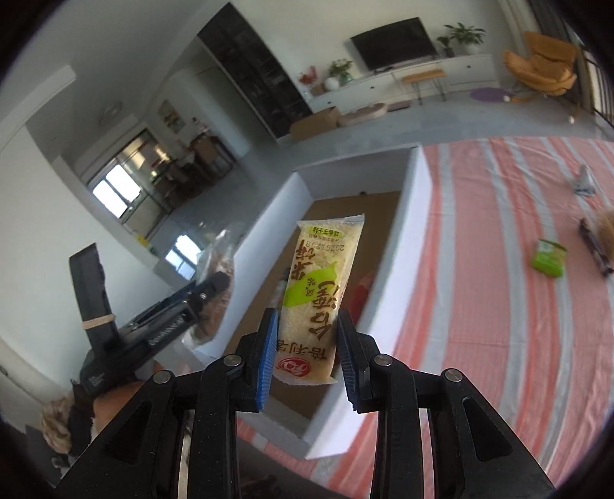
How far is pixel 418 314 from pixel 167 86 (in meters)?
4.997

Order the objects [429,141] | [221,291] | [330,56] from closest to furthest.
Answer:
[221,291]
[429,141]
[330,56]

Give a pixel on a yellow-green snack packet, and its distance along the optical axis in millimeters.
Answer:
[322,292], 115 millimeters

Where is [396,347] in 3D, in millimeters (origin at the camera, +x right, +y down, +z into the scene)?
(117, 118, 267)

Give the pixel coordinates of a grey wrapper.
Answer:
(583, 180)

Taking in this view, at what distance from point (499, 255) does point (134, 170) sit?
566.3 cm

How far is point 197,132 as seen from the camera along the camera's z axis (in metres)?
3.795

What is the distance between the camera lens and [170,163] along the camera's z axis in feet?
13.610

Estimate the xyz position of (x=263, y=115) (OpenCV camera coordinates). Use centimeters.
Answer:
(-59.7, -206.0, 307.0)

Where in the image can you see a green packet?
(549, 257)

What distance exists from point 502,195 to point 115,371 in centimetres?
55.1

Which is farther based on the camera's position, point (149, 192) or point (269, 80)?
point (149, 192)

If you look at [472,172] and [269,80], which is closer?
[472,172]

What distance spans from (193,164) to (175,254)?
1.769 metres

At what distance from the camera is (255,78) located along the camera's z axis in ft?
8.522

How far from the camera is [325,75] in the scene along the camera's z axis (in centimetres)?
235.4

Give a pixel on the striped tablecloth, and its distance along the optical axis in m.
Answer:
[499, 269], 0.243 m

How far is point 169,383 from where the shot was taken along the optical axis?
0.064 m

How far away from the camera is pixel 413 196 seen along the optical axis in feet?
0.967

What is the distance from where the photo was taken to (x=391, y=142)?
168.2cm

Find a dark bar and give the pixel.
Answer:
[595,250]

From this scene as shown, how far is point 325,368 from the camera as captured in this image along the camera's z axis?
107 millimetres
